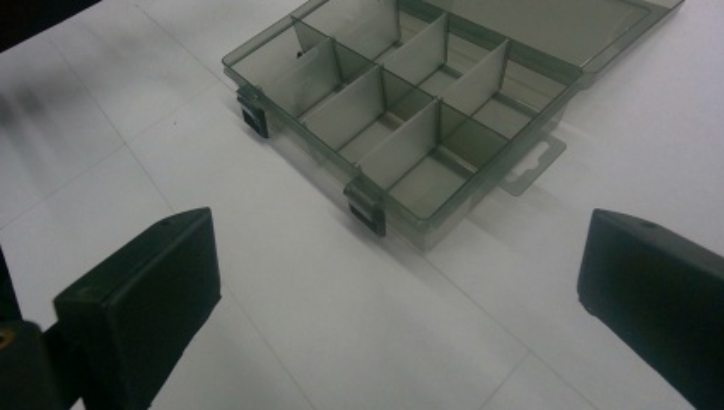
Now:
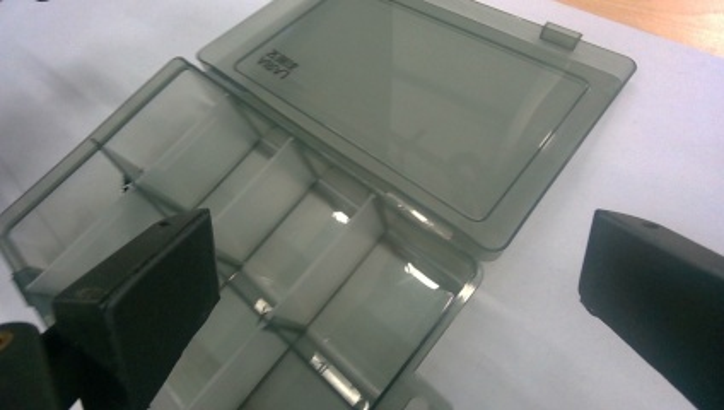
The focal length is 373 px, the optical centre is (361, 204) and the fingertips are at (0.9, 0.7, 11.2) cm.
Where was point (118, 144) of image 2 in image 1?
[311, 20]
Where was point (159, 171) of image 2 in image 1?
[347, 32]
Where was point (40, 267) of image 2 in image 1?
[259, 86]
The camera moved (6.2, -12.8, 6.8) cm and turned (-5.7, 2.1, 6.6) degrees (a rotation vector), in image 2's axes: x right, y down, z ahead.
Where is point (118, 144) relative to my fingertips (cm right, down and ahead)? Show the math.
Match in image 1: (311, 20)
Lens distortion: small
With the camera's turn undone = (311, 20) rotated by (5.7, -2.1, -6.6) degrees = (269, -22)
Parallax in y = -22 - 144 = -166 px
Pixels from centre = -22 - 204 = -226 px
Depth = (focal length * move down - pixels from centre * move ahead) / parallax = (373 * (-12.8) - (-226) * 6.8) / (-166) = (-4774.4 - (-1536.8)) / (-166) = -3237.6 / (-166) = 19.5 cm
Right of the camera = (x - centre x) * depth / focal length = (118 - 361) * 19.5 / 373 = -12.7 cm
Down from the camera = (y - centre y) * depth / focal length = (144 - 204) * 19.5 / 373 = -3.1 cm
Offset = (right, down, depth) - fingertips = (-12.7, -3.1, 19.5) - (0.9, 0.7, 11.2) = (-13.6, -3.8, 8.3) cm
Between the fingers? no
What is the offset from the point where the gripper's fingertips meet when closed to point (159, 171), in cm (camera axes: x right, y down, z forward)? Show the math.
Match in image 1: (347, 32)
Lens distortion: small
With the camera's turn undone = (347, 32) rotated by (5.7, -2.1, -6.6) degrees = (309, -12)
Parallax in y = -12 - 171 = -183 px
Pixels from centre = -12 - 204 = -216 px
Depth = (focal length * move down - pixels from centre * move ahead) / parallax = (373 * (-12.8) - (-216) * 6.8) / (-183) = (-4774.4 - (-1468.8)) / (-183) = -3305.6 / (-183) = 18.1 cm
Right of the camera = (x - centre x) * depth / focal length = (159 - 361) * 18.1 / 373 = -9.8 cm
Down from the camera = (y - centre y) * depth / focal length = (171 - 204) * 18.1 / 373 = -1.6 cm
Offset = (right, down, depth) - fingertips = (-9.8, -1.6, 18.1) - (0.9, 0.7, 11.2) = (-10.7, -2.3, 6.9) cm
Between the fingers? no
